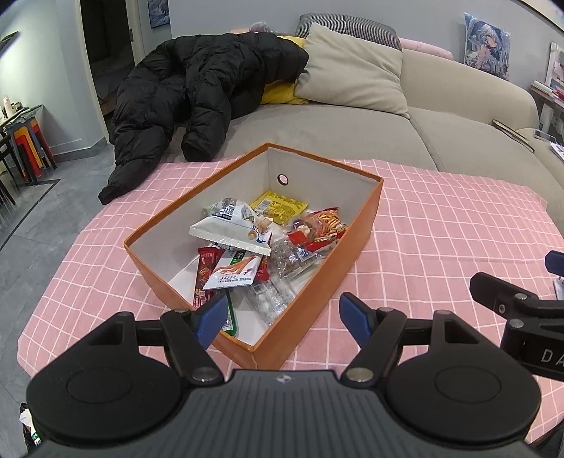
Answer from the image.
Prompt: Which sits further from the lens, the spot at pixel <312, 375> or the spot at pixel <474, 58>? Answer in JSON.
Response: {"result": "spot at pixel <474, 58>"}

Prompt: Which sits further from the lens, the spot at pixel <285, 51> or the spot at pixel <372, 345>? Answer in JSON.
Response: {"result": "spot at pixel <285, 51>"}

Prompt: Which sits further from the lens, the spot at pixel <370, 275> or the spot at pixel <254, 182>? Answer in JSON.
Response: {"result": "spot at pixel <254, 182>"}

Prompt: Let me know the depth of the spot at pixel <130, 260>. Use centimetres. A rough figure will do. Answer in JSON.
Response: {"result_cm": 40}

